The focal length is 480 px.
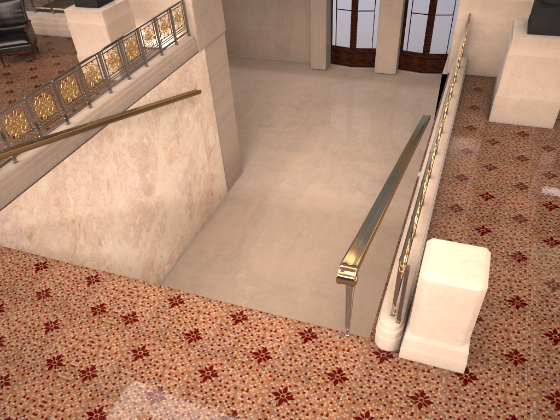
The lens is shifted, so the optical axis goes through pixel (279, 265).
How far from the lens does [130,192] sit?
7.02 metres

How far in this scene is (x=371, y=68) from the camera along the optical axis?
14.4m

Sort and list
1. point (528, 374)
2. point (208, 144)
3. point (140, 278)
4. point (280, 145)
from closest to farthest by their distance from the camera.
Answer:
point (528, 374), point (140, 278), point (208, 144), point (280, 145)

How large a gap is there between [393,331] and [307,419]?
0.84 meters

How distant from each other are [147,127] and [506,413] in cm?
603

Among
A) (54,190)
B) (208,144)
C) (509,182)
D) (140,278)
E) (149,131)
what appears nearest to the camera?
(509,182)

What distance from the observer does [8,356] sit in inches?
143

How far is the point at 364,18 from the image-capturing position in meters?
13.5

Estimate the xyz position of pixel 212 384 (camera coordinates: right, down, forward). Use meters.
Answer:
(-0.47, 0.83, 3.35)

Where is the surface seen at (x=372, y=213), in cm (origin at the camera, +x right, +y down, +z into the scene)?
(71, -40, 373)

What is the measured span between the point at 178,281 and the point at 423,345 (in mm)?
5772

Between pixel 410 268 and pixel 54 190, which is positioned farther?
pixel 54 190

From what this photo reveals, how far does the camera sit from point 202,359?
3.51 meters

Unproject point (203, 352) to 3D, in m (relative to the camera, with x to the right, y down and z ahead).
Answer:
(-0.57, 0.64, 3.56)

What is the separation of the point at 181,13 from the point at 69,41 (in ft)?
8.46

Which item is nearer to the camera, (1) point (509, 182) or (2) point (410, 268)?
(2) point (410, 268)

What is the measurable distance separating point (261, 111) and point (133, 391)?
1069cm

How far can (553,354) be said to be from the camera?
3377 mm

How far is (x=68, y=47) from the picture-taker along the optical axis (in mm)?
8474

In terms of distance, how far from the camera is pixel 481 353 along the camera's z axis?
342 cm

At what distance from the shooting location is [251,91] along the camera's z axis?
13722mm

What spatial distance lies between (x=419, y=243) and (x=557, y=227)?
1.44m

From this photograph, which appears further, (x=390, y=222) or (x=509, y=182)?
(x=390, y=222)
